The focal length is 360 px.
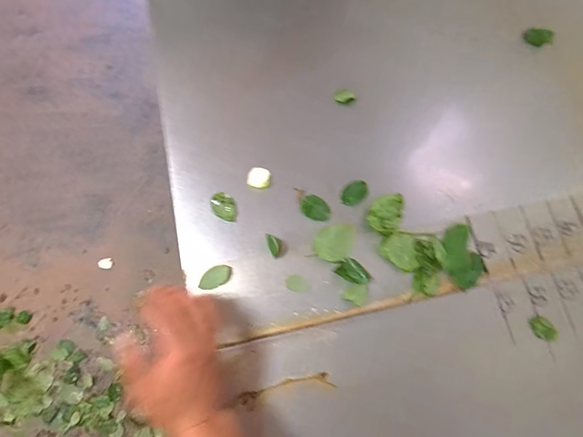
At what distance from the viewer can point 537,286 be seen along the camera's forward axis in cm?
56.2

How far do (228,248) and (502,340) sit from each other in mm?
432

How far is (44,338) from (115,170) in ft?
1.945

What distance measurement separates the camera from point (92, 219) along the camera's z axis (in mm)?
1265

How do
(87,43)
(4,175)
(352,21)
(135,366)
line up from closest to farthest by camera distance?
(135,366) < (352,21) < (4,175) < (87,43)

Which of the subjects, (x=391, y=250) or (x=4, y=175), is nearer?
(x=391, y=250)

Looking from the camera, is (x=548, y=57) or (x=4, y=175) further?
(x=4, y=175)

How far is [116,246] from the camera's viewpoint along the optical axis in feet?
4.123

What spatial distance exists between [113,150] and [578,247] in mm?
1379

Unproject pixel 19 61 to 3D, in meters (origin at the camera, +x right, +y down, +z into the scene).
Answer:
(-1.013, -0.584, 1.352)

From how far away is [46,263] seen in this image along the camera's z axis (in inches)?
47.49

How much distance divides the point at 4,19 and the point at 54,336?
1.180 metres

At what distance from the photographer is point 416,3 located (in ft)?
2.194

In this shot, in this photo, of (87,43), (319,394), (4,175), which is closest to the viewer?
(319,394)

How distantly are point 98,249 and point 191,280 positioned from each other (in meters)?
0.887

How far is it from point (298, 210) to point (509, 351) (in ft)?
1.238

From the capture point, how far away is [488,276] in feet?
1.844

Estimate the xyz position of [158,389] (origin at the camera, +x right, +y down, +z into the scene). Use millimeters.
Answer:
(-133, 171, 364)

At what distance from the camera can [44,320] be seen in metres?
1.155

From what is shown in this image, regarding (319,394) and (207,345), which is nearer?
(207,345)

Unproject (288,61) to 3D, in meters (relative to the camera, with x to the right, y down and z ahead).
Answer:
(-0.006, -0.275, 0.638)

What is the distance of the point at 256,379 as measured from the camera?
0.494 meters

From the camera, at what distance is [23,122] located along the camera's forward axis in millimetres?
1325
